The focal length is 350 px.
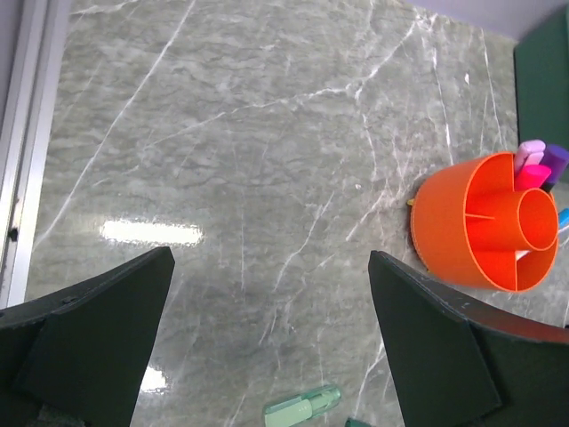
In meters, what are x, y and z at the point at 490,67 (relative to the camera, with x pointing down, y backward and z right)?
(-0.223, -0.517, 0.311)

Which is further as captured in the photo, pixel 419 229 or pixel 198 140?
pixel 419 229

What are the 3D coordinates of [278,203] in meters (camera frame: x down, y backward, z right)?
(-0.014, -0.382, -0.005)

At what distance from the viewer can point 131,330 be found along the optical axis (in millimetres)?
110

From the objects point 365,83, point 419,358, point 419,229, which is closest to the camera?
point 419,358

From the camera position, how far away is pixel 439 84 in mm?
480

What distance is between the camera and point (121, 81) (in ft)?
1.131

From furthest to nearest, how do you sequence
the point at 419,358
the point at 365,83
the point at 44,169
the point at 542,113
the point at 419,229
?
the point at 542,113 > the point at 365,83 > the point at 419,229 > the point at 44,169 > the point at 419,358

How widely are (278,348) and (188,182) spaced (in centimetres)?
19.5

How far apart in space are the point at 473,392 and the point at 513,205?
33.0cm

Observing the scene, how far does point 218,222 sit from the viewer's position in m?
0.359

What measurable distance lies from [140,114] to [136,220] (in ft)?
0.350

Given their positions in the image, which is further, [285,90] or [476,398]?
[285,90]

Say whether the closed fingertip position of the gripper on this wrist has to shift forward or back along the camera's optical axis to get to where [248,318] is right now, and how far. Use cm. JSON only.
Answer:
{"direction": "forward", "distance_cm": 20.7}

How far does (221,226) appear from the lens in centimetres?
35.9

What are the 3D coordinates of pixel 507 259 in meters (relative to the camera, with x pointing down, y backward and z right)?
(0.046, -0.366, 0.238)

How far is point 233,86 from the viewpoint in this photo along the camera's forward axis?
1.254 ft

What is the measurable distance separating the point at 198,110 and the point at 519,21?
0.498 m

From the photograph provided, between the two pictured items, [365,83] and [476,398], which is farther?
[365,83]

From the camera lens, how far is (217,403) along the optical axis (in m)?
0.337

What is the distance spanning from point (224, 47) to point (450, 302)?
37.8 cm

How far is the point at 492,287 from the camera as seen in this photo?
0.353m

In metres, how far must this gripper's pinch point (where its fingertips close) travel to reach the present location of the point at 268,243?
0.224

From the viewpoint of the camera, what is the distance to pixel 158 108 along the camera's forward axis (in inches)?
13.91

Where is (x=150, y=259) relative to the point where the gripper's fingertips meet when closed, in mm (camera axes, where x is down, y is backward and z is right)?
(-2, 23, -42)

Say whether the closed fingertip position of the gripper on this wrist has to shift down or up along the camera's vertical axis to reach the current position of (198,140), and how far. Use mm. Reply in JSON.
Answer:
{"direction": "up", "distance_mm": 96}

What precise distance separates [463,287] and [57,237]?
0.465 m
